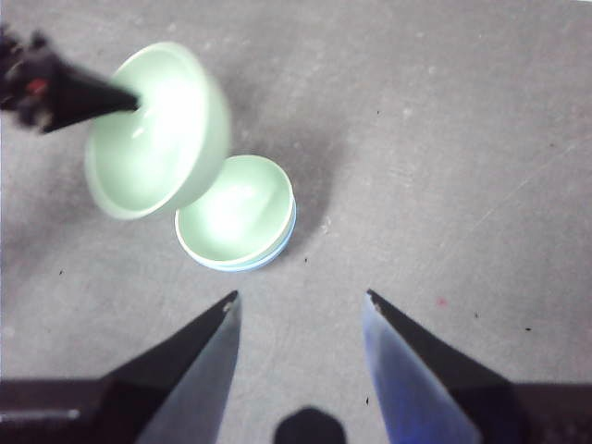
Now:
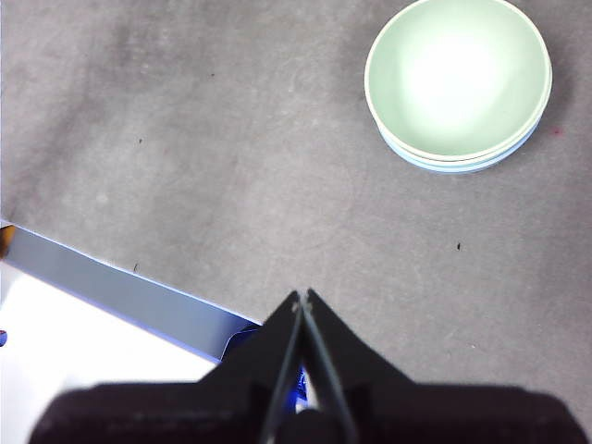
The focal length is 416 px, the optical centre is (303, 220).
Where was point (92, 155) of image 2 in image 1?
[4, 283]
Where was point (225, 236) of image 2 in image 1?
hidden
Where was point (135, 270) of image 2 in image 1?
hidden
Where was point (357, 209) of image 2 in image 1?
[279, 359]
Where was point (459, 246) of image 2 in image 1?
[367, 400]
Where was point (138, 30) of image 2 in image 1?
[73, 160]
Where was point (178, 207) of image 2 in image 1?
[96, 347]
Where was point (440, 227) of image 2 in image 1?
[352, 380]
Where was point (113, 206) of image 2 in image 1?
[20, 341]
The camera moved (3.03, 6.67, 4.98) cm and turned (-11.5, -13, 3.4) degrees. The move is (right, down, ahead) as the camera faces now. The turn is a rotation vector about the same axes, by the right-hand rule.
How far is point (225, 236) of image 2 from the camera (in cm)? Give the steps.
In image 1: hidden, so can't triangulate
Estimated depth ~ 45.1 cm
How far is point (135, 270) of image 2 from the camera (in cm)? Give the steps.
In image 1: hidden, so can't triangulate
Estimated depth ~ 47.7 cm
